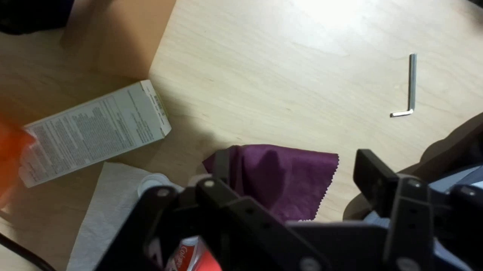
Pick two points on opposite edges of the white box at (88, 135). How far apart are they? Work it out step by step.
Physical size ≈ 5.1 cm
Edge pixels: (77, 105), (99, 162)
Size in the image = sqrt((99 - 77)^2 + (162 - 105)^2) = 61 px
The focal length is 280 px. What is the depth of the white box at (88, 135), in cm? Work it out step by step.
Depth = focal length * physical size / size in the image = 280 * 5.1 / 61 = 23.4 cm
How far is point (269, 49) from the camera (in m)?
0.26
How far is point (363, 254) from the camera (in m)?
0.08
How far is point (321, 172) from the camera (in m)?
0.28
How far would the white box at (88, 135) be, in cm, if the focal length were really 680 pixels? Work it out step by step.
Depth = focal length * physical size / size in the image = 680 * 5.1 / 61 = 56.9 cm
